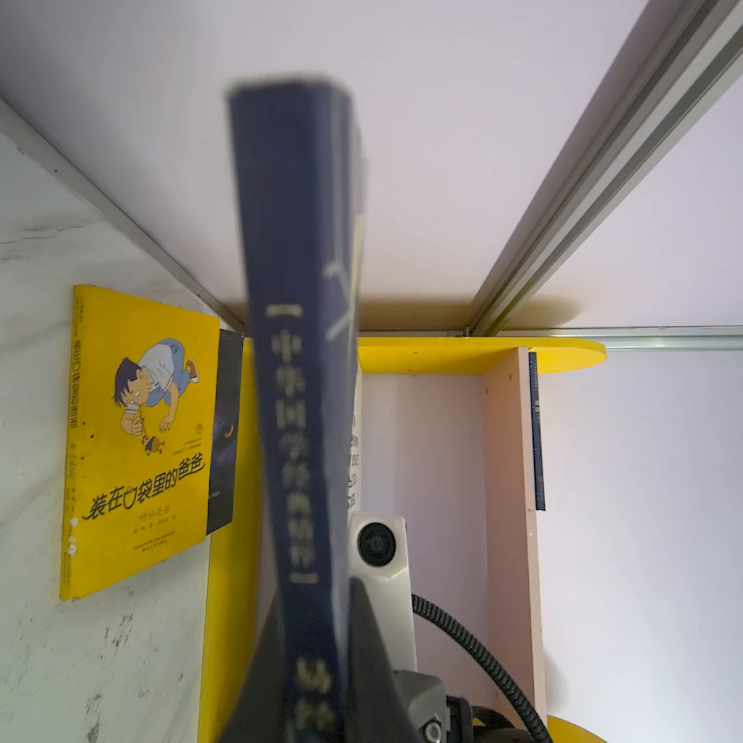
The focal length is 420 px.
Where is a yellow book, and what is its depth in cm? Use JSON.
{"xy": [142, 347], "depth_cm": 34.8}
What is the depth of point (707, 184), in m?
0.329
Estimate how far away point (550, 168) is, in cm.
31.9
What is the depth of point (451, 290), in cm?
56.2
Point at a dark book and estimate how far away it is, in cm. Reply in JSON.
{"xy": [298, 331], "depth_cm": 4.7}
